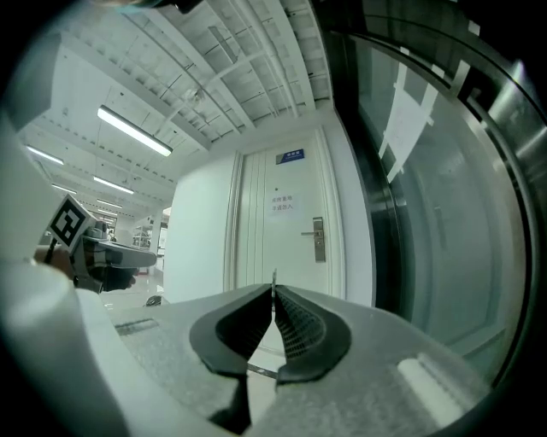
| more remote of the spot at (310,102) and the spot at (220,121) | The spot at (220,121). |
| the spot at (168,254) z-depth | 1.65 metres. |
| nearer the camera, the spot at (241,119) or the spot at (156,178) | The spot at (241,119). |
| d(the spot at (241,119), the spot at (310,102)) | 0.89 metres. |
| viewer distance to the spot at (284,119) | 1.35 metres. |
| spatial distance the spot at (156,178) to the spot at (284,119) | 3.74 metres. |
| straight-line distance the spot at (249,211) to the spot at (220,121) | 1.49 metres. |
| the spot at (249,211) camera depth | 1.25 metres. |
